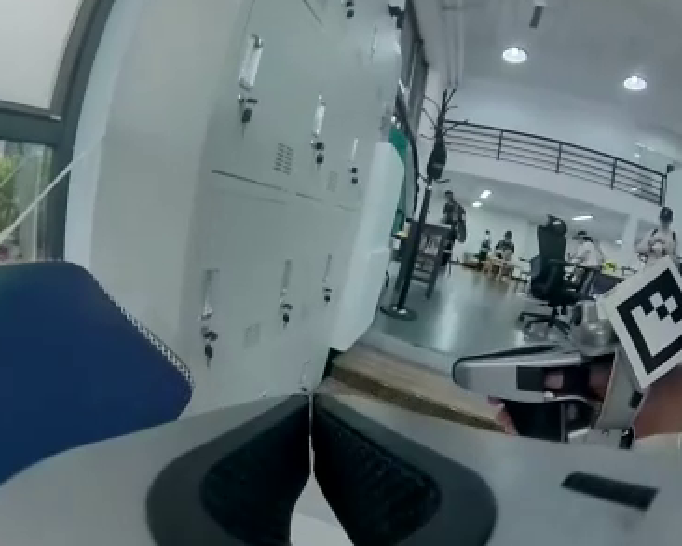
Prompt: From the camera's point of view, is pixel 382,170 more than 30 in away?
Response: Yes

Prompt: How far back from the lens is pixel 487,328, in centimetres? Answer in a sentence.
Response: The range from the camera to pixel 487,328 is 228.7 cm.

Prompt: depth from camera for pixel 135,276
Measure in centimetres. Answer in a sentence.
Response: Pixel 135,276 lies at roughly 50.7 cm from the camera.

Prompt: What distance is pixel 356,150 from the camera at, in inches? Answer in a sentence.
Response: In this image, the depth of pixel 356,150 is roughly 39.8 in.

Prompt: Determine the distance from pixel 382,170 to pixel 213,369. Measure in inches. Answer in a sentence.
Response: The distance of pixel 382,170 from pixel 213,369 is about 42.2 in.

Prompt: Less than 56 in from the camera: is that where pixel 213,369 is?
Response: Yes

